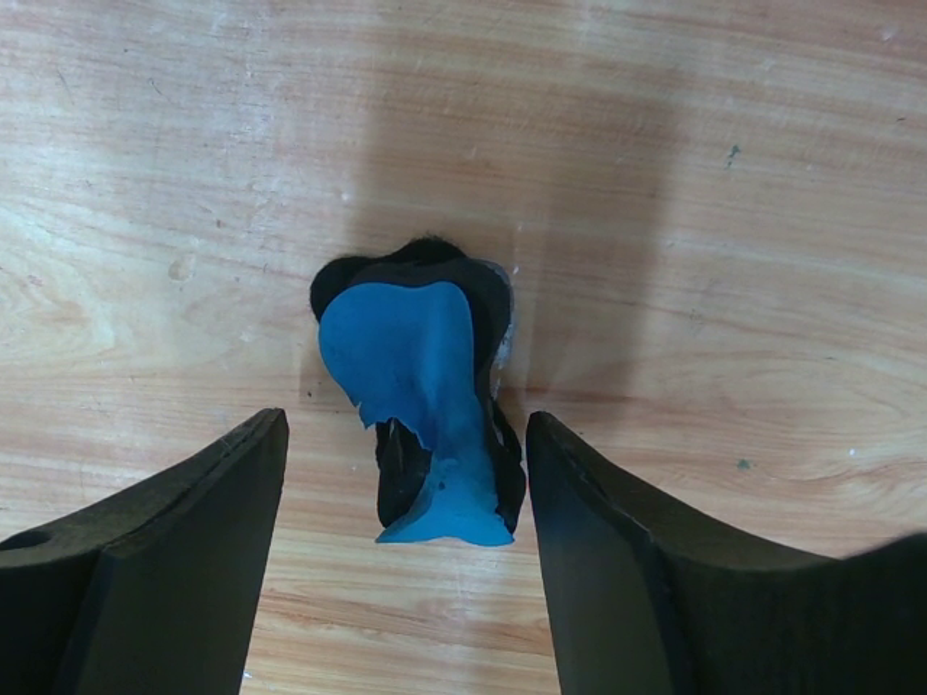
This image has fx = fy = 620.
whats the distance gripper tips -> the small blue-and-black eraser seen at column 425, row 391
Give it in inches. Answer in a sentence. The straight-line distance between the gripper tips and the small blue-and-black eraser seen at column 425, row 391 is 1.1 inches.
